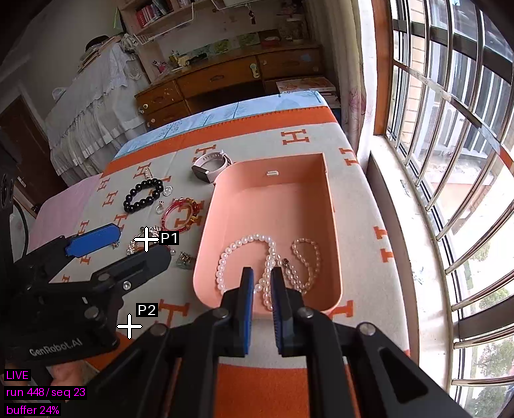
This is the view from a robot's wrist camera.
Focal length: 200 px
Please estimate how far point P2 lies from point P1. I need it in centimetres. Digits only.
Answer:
13.8
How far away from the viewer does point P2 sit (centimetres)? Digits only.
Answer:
19.8
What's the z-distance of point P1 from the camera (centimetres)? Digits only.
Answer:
28.3
